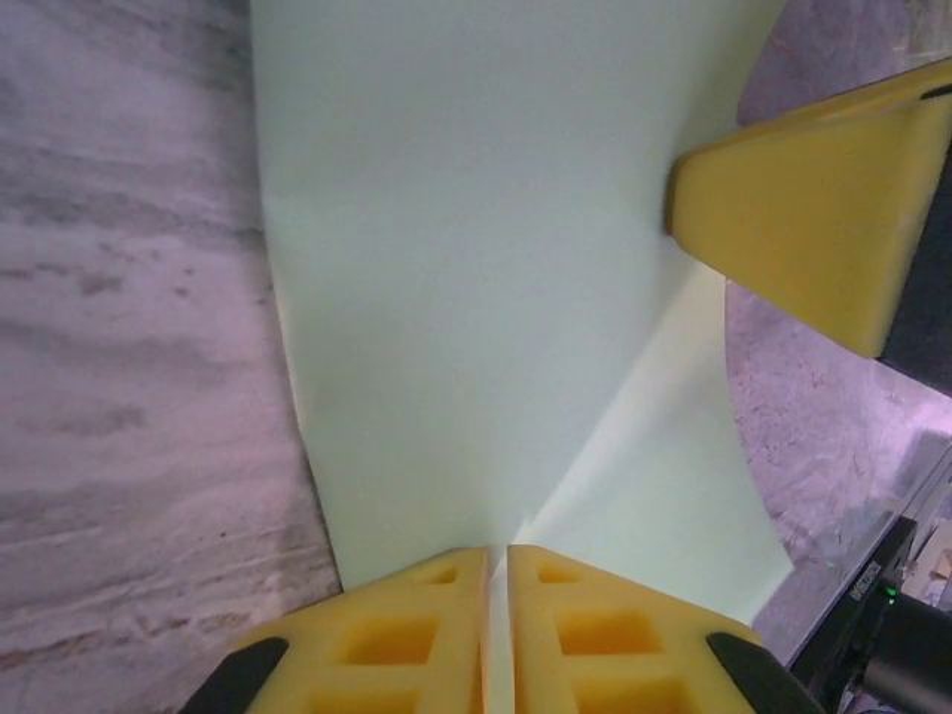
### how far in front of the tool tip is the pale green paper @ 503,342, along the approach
8 millimeters

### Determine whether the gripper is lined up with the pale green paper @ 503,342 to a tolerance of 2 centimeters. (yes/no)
No

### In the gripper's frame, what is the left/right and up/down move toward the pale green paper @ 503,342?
Right by 1 millimeter; up by 37 millimeters

